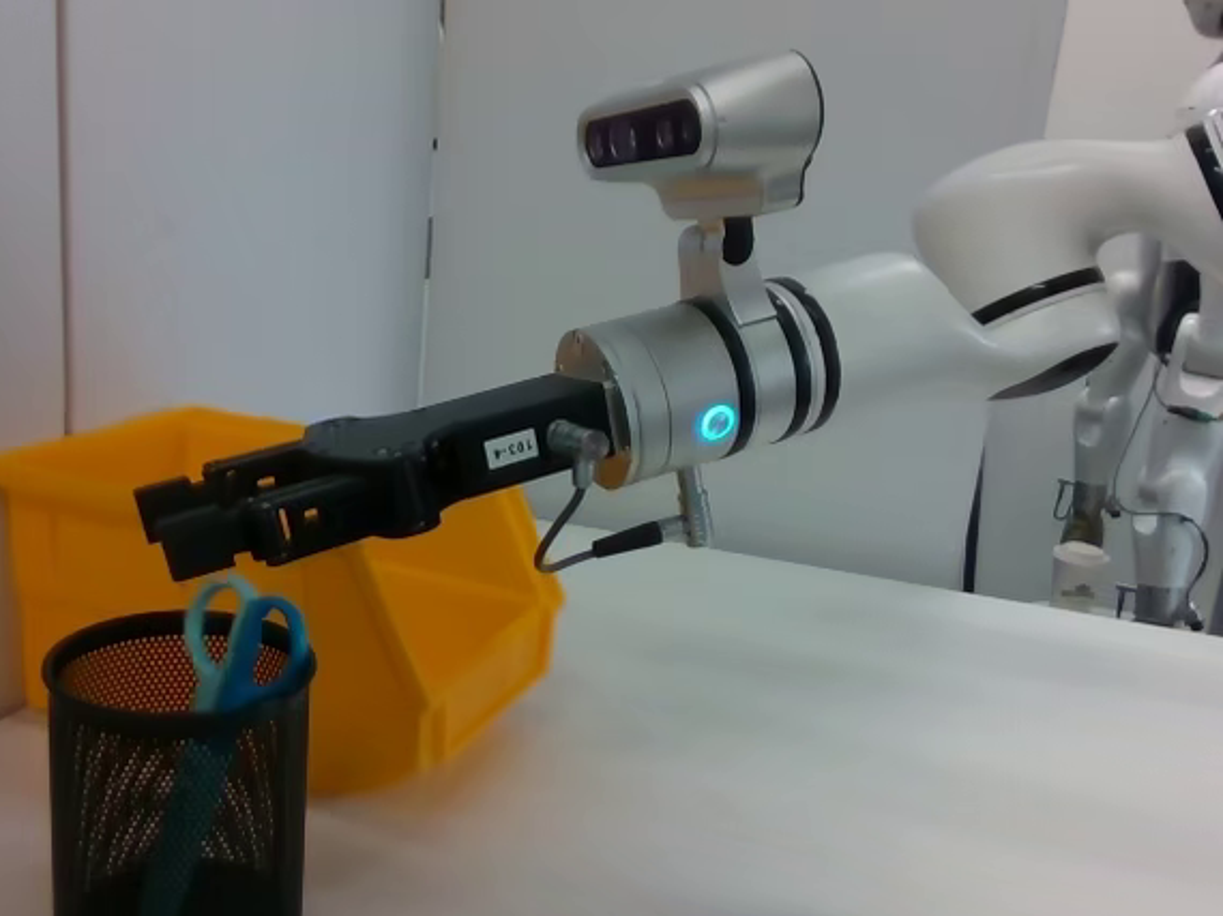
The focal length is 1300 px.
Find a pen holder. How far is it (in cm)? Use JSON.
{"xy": [183, 848], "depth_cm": 39.6}
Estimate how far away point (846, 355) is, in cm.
41.6
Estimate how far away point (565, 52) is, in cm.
88.2
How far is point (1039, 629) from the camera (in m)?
0.809
